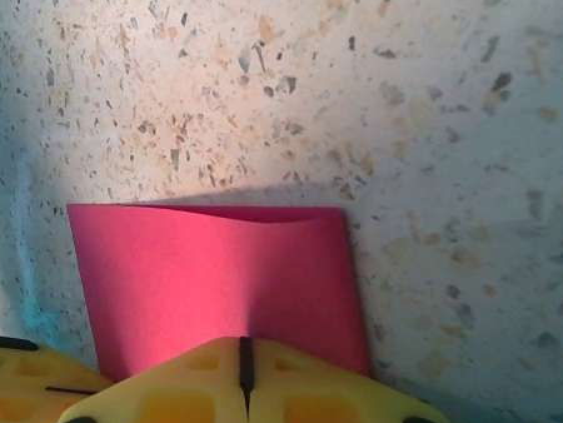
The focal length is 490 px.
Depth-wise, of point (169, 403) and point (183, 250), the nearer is point (169, 403).
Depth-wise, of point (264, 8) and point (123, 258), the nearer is point (264, 8).
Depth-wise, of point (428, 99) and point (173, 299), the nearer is point (428, 99).
